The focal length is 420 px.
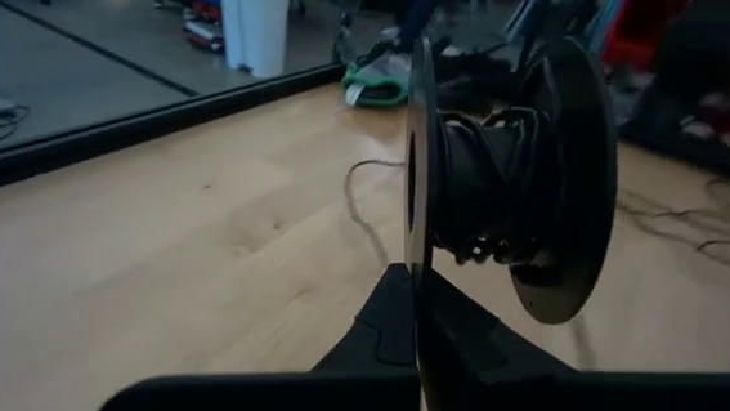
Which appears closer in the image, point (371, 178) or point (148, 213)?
point (148, 213)

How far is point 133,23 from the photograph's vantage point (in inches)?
132.32

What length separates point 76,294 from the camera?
0.727 ft

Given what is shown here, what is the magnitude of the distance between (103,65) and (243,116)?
9.131 feet

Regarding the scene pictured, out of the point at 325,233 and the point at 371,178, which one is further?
the point at 371,178

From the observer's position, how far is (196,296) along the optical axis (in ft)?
0.75

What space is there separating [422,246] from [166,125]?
1.129 ft

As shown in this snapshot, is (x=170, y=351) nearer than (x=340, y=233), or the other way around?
(x=170, y=351)

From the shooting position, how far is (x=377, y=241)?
0.28 metres

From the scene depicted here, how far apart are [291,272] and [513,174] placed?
0.17 metres

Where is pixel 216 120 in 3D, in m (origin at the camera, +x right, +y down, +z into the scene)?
(-0.142, -0.081, 0.407)

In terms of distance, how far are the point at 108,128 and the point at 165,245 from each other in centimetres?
14.0

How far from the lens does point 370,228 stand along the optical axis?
295 millimetres

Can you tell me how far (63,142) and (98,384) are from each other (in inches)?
8.20

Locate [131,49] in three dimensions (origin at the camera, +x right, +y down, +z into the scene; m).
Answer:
(-1.589, -1.062, 2.902)

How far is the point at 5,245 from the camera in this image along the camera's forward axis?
24.5 cm

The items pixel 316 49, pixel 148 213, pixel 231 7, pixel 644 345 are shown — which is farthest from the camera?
pixel 316 49

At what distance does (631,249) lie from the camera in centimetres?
31.1

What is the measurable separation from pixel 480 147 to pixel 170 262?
20.7 cm

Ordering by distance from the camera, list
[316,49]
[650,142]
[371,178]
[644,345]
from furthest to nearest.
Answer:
[316,49] → [650,142] → [371,178] → [644,345]

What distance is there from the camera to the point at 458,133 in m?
0.11

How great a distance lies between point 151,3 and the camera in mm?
3901

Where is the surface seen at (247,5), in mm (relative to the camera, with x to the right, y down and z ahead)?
(-701, -1198, 2541)
